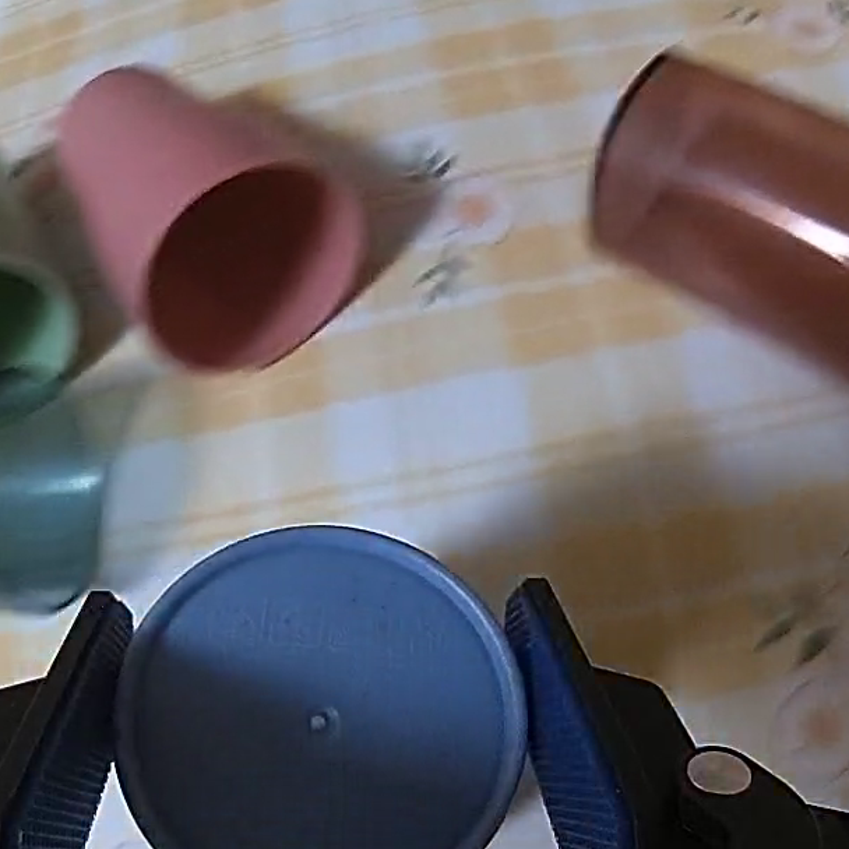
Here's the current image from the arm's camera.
the pink cup width, estimated:
0.063 metres
the pink cup camera range:
0.285 metres
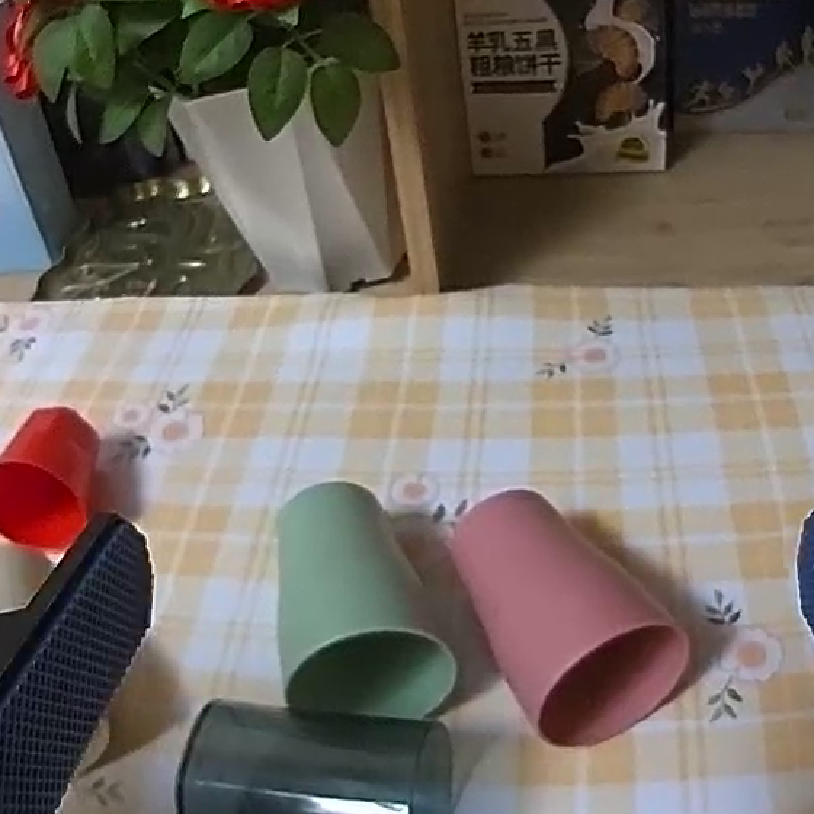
the green cup at (396, 672) camera range:
0.367 metres
